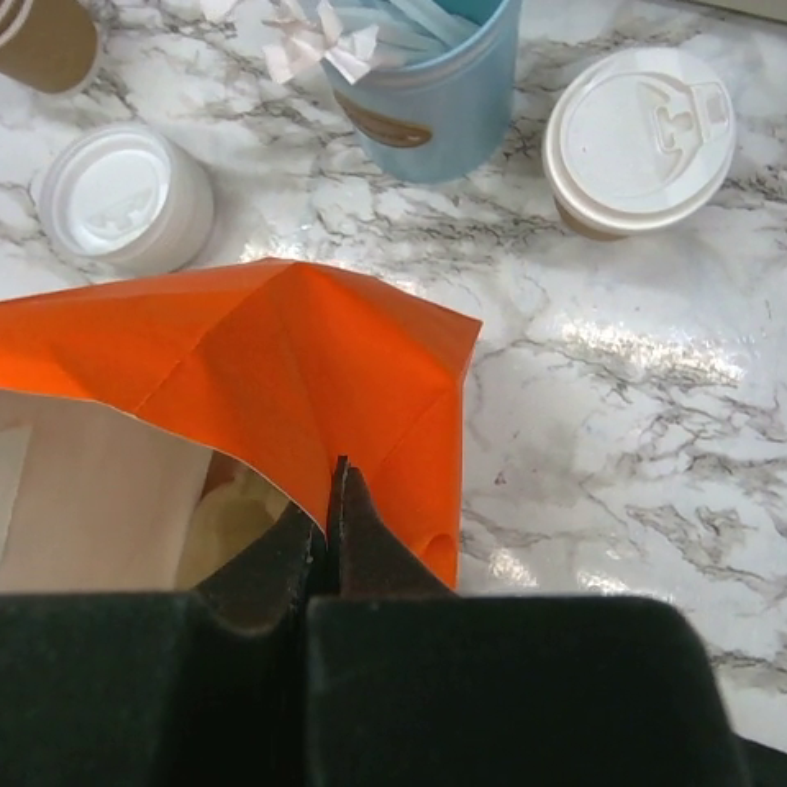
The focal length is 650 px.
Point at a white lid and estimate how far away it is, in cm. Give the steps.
Pixel: (640, 140)
Opposite edges: (545, 141), (735, 141)
Size in pixels = 735 - 545 = 190 px
Physical size ~ 8.5 cm
Distance = focal length * physical size / size in pixels = 650 * 8.5 / 190 = 29.1 cm
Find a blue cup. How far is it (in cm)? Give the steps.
Pixel: (432, 118)
Opposite edges: (360, 140), (515, 51)
Size in pixels = sqrt((515 - 360)**2 + (140 - 51)**2) = 179 px
Physical size ~ 9.6 cm
Distance = focal length * physical size / size in pixels = 650 * 9.6 / 179 = 34.9 cm
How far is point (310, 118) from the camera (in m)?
0.437
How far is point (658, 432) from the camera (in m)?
0.400
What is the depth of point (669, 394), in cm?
39.9
